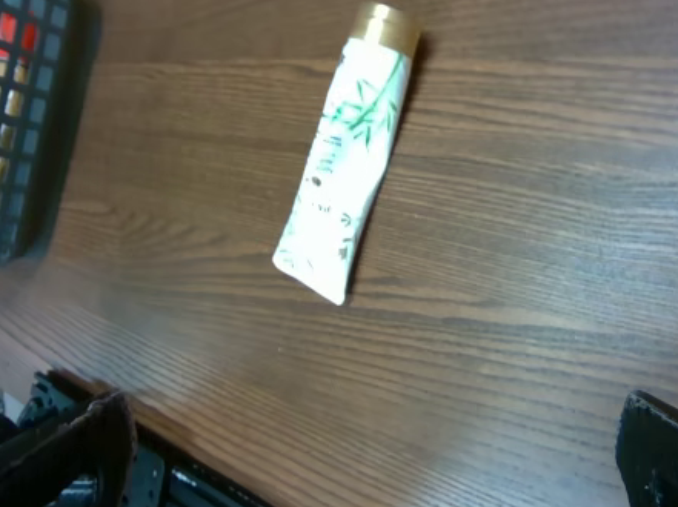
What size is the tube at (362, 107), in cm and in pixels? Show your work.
Real span ≈ 20.9 cm
Opposite edges: (306, 285), (393, 9)
Apparent span = √((393 − 306)² + (285 − 9)²) = 289 px
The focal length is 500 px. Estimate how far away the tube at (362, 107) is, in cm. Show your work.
Depth = focal length × real span / apparent span = 500 × 20.9 / 289 = 36.2 cm
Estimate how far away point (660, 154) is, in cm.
28.7
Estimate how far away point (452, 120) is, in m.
0.356
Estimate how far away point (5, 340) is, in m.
0.644
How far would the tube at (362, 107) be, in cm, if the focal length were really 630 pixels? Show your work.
Depth = focal length × real span / apparent span = 630 × 20.9 / 289 = 45.6 cm
